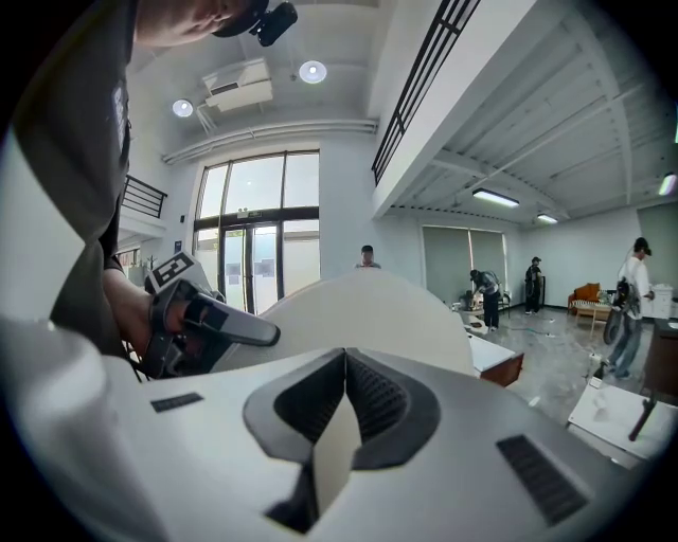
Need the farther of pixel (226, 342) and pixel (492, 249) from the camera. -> pixel (492, 249)
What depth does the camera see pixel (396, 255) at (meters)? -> 3.50 m
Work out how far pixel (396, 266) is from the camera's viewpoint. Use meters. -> 3.49 m
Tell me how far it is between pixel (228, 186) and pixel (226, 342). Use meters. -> 5.15 m
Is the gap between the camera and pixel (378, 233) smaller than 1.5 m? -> nope
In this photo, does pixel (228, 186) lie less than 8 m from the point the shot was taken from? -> yep
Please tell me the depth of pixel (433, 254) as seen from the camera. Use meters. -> 3.77 m
